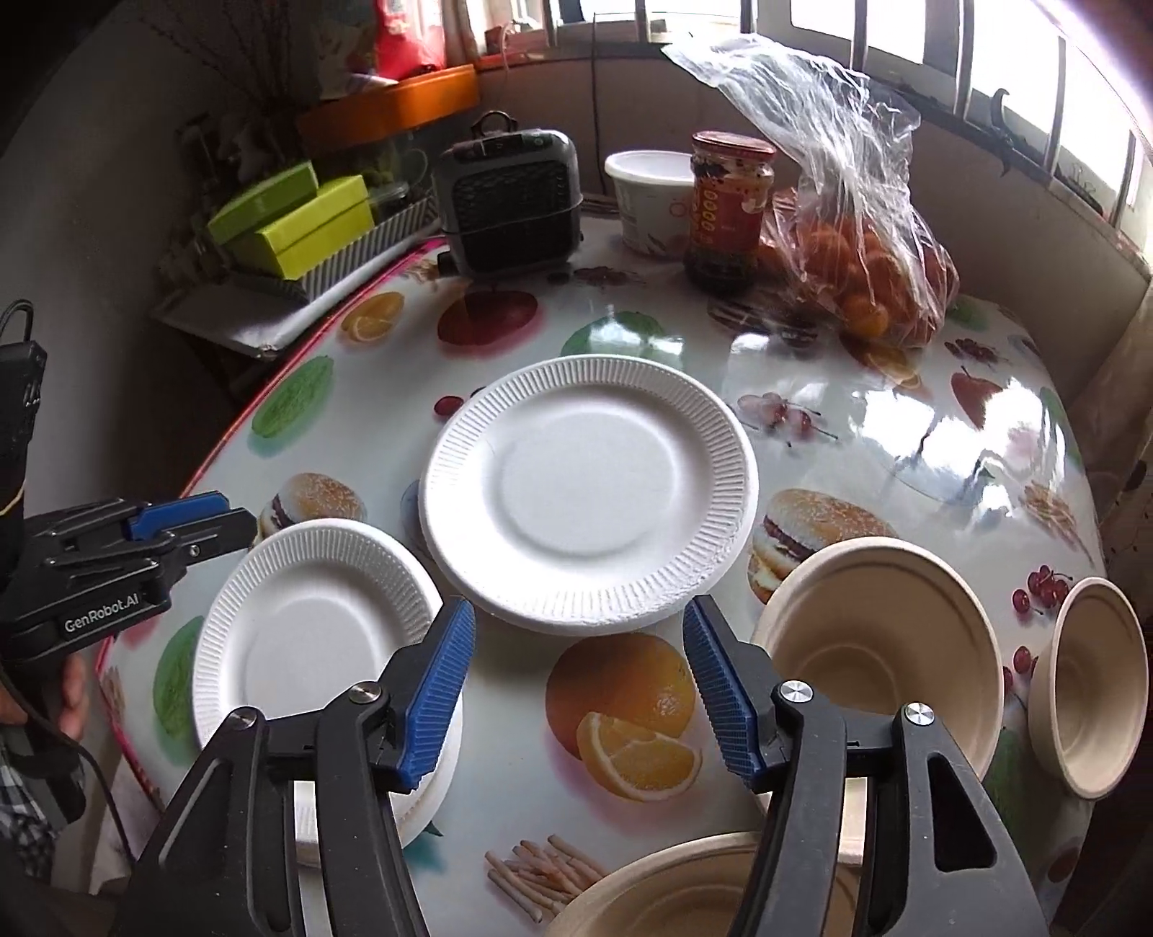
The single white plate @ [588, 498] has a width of 17.3 centimeters.
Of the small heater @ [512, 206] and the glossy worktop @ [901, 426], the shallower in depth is the glossy worktop.
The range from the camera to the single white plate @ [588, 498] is 23.3 centimeters.
